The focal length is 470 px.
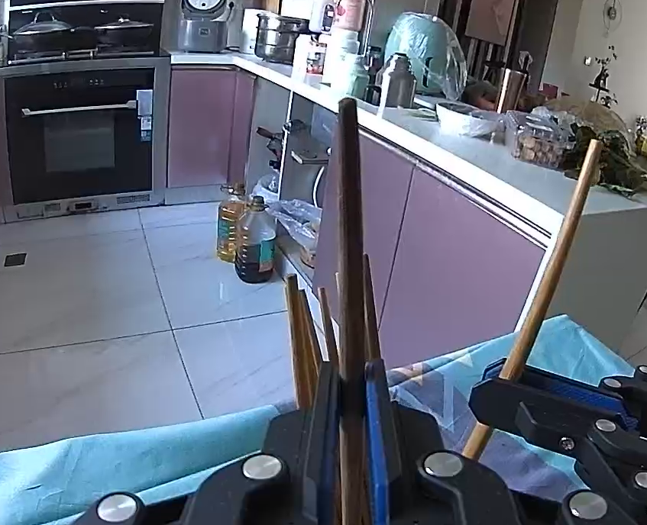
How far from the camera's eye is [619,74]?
3.807m

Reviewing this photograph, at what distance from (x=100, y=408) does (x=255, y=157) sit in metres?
1.300

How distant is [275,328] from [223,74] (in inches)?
50.46

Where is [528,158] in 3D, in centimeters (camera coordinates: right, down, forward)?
(47.3, -24.2, 100.3)

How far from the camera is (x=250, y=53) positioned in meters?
2.164

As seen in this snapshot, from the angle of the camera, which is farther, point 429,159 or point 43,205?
point 43,205

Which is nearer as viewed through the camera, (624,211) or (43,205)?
(624,211)

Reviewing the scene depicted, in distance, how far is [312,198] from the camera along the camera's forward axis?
5.900 feet

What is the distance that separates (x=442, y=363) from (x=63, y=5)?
2443 mm

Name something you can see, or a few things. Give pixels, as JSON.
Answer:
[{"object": "lighter chopstick", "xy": [561, 251]}, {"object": "dark brown chopstick", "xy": [347, 220]}]

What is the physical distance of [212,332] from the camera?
1.590 metres

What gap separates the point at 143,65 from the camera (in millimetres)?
1951

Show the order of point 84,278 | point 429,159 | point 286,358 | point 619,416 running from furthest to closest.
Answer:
point 84,278
point 286,358
point 429,159
point 619,416

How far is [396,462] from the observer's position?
3.19 inches

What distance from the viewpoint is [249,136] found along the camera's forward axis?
216.7cm

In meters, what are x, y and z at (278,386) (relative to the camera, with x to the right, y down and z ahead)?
(-0.141, 0.381, 1.414)

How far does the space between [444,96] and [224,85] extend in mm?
1100

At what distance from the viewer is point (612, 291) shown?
0.953 meters
